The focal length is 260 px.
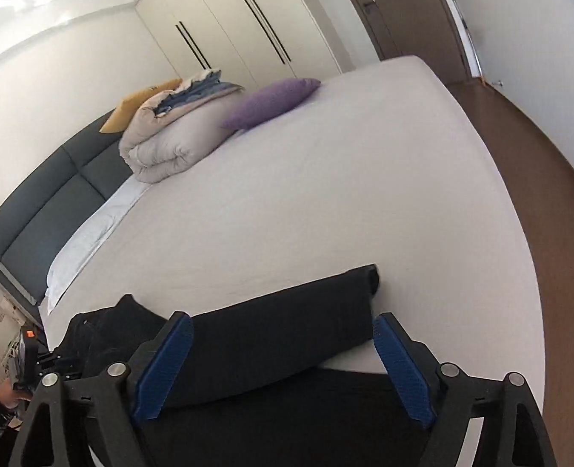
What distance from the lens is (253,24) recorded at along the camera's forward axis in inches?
68.05

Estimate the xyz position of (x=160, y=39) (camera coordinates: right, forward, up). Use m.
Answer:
(-1.351, 2.050, 2.114)

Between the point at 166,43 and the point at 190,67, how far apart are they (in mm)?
464

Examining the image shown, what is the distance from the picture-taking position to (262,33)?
1.765m

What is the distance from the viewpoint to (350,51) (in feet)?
6.647

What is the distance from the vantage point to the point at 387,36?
1793 millimetres

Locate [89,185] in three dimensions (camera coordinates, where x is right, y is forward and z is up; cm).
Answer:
(-136.2, 143.6, 35.3)

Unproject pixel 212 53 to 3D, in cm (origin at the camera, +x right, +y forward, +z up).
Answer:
(-70.6, 203.0, 172.8)

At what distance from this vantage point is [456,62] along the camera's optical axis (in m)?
1.675

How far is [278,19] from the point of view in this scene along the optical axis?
1634 mm

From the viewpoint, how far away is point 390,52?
189.6cm

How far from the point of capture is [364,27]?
181.6 cm

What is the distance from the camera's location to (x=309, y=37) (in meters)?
1.684
